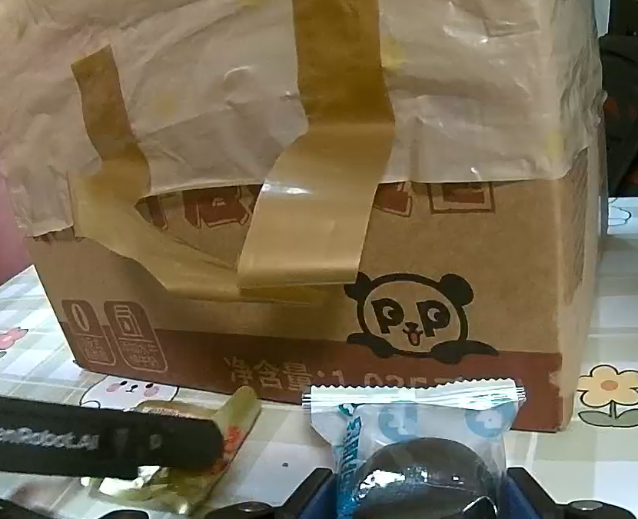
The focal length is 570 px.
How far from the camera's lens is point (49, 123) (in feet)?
0.80

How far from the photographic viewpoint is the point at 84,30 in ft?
0.68

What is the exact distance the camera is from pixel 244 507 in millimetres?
93

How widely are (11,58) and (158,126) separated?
110mm

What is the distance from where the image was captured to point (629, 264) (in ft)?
0.96

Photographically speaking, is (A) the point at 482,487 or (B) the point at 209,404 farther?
(B) the point at 209,404

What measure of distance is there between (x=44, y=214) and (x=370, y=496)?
0.768ft

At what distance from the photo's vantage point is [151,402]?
282 mm

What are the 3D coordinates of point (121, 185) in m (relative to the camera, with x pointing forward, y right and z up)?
(0.233, -0.084, 0.033)

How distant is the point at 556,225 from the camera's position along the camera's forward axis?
155mm

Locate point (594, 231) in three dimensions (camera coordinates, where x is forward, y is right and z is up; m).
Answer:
(0.236, 0.122, 0.015)

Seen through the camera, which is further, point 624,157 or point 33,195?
point 624,157

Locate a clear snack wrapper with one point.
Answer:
(420, 508)

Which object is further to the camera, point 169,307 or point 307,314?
point 169,307

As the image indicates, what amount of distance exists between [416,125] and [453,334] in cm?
7.1

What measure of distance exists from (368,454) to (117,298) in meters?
0.18

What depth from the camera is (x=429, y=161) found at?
0.16m

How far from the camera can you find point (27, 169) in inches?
10.59
